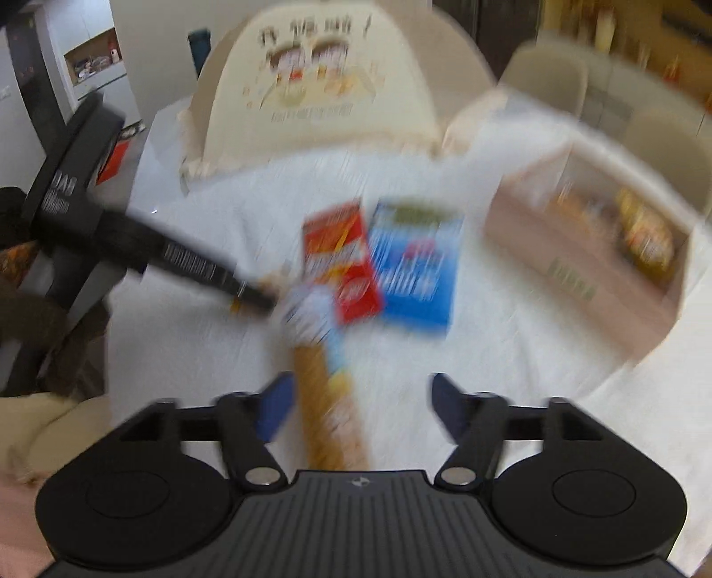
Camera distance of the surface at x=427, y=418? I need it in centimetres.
22.3
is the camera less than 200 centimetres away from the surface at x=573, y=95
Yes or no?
Yes.
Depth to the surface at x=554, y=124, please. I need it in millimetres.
518
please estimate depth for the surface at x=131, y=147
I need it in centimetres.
217.2
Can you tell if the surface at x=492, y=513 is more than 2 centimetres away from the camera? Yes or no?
Yes.
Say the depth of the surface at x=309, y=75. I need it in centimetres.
40.1
